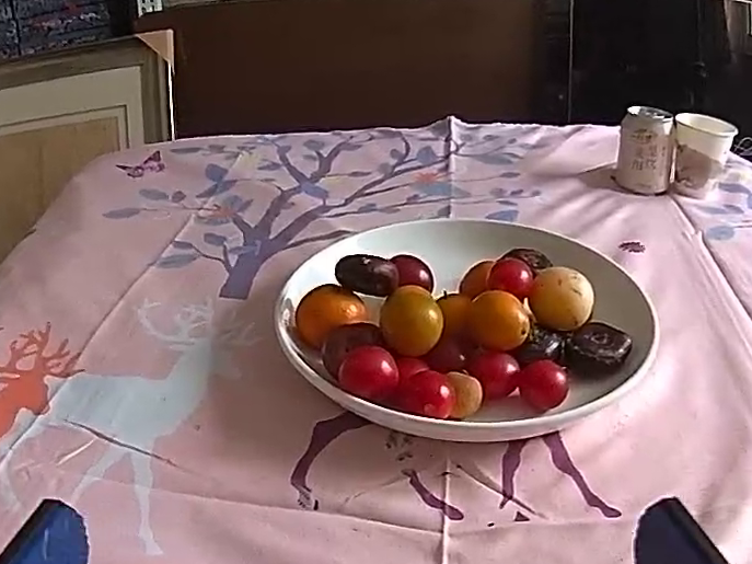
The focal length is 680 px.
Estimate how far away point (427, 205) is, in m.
0.686
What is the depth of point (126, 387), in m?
0.427
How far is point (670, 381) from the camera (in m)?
0.424
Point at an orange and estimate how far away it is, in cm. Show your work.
Position in the image: (328, 308)
Opposite edges: (296, 330), (354, 295)
Apparent span = √((354 − 296)² + (330 − 295)²) = 68 px
Physical span ≈ 4.4 cm
Depth = focal length × physical span ÷ apparent span = 680 × 4.4 ÷ 68 = 44.0 cm
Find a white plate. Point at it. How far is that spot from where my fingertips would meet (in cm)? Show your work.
Where the fingertips would meet: pixel (358, 496), depth ≈ 13.1 cm
White plate: pixel (451, 244), depth ≈ 55.2 cm
Ahead = object depth − fingertip depth = 55.2 − 13.1 = 42.1 cm
Right of the fingertips ≈ 7.6 cm
Down from the fingertips ≈ -9.7 cm
Straight-line distance = √(ahead² + right² + down²) = √(42.1² + 7.6² + (-9.7)²) = 43.9 cm
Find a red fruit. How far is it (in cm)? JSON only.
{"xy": [493, 367], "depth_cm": 39.7}
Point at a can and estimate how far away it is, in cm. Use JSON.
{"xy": [645, 135], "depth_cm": 68.1}
